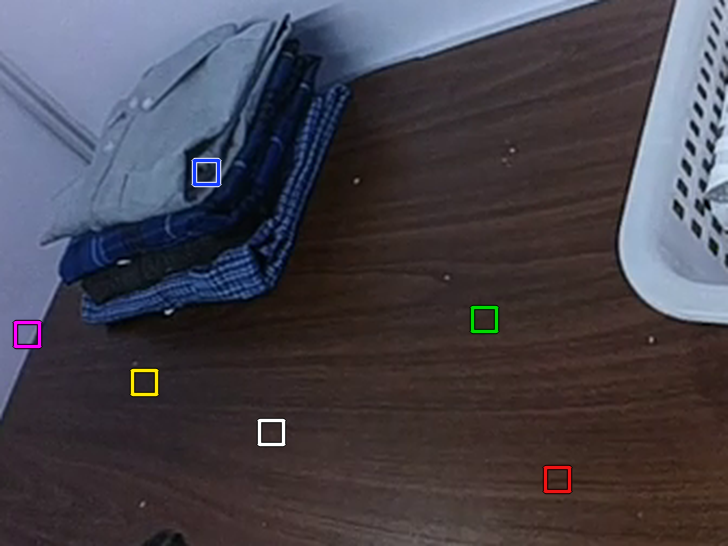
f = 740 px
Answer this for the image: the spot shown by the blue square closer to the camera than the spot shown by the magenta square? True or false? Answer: True
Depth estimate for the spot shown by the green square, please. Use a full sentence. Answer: The distance from the camera to the spot shown by the green square is 42.0 cm.
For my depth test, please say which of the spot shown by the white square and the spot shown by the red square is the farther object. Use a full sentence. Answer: Between the spot shown by the white square and the spot shown by the red square, the one lying at greater depth is the spot shown by the white square.
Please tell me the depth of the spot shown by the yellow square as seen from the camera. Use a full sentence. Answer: Seen from the camera, the spot shown by the yellow square lies at a depth of 62.5 cm.
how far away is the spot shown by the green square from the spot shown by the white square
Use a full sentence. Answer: The segment joining the spot shown by the white square and the spot shown by the green square has a length of 16.7 cm.
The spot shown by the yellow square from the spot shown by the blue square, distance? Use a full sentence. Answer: distance from the spot shown by the yellow square to the spot shown by the blue square is roughly 20.0 cm
